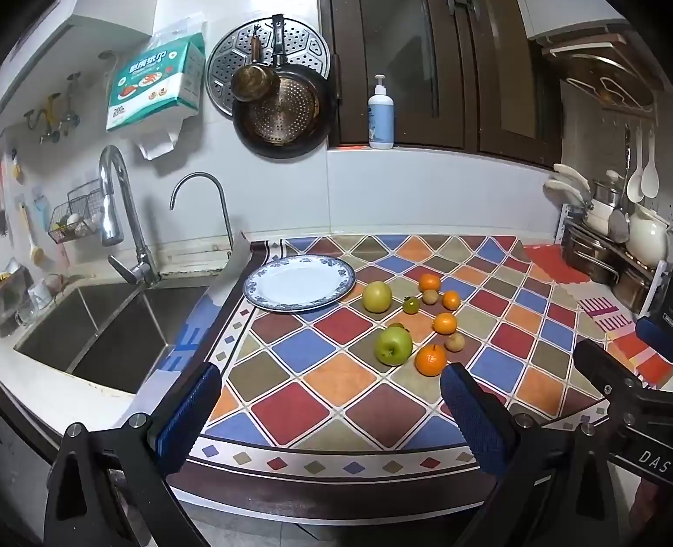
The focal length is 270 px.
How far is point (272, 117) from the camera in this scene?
18.88 inches

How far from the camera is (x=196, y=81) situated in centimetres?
42.2

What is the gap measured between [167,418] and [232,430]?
23.1 cm

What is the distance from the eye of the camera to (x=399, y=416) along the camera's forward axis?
0.26 meters

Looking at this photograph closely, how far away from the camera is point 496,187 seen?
1.941 feet

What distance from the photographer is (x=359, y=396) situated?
0.29m

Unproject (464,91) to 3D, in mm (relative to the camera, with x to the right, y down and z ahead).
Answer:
(345, -494, 532)

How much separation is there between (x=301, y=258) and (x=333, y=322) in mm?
236

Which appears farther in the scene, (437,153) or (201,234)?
(201,234)

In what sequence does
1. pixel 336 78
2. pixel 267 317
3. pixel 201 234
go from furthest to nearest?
pixel 201 234 → pixel 336 78 → pixel 267 317

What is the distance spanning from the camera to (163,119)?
1.362ft

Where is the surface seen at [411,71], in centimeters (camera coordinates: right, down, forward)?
(19.6, -52.9, 52.6)

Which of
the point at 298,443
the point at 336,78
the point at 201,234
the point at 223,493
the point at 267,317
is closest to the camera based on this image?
the point at 223,493

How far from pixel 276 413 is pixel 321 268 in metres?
0.35

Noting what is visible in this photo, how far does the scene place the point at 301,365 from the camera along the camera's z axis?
0.34m

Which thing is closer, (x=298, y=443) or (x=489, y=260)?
(x=298, y=443)

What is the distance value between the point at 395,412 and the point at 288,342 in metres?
0.19

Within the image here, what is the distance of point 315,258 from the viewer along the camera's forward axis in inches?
23.75

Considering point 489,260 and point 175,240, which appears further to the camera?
point 175,240

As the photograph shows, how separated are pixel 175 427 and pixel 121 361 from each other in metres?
0.47

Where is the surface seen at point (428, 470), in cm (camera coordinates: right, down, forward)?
(9.0, 18.6, 19.2)

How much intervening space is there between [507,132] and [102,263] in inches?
53.79

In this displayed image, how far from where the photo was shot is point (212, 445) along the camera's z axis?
0.723ft
